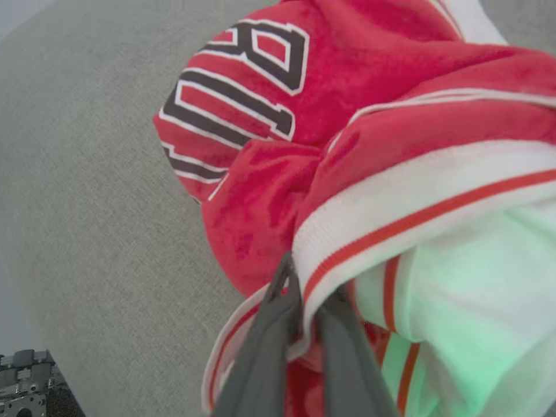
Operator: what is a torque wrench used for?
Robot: it's used to tighten bolts or nuts to a specific torque.
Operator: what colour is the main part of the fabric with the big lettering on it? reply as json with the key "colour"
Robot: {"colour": "red"}
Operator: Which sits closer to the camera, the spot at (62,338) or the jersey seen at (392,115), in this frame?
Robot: the jersey seen at (392,115)
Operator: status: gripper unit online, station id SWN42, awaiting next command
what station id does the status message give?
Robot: the station id is SWN42.
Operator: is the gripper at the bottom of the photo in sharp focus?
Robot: no, the gripper looks blurry.
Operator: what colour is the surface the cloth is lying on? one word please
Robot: grey
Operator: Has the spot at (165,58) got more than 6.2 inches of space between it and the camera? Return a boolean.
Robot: true
